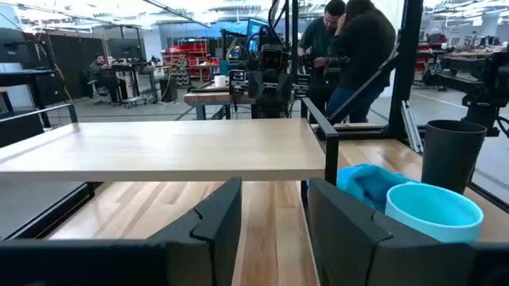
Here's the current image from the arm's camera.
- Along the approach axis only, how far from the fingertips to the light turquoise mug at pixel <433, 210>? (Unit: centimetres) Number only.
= 15.9
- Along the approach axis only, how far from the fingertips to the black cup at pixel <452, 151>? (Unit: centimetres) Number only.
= 26.0
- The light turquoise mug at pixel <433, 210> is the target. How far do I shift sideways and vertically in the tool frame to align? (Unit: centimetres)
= right 19.7 and down 11.9
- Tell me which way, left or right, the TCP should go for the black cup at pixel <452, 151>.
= right
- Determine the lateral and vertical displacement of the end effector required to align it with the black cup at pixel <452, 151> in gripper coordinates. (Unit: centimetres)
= right 28.2 and down 8.3
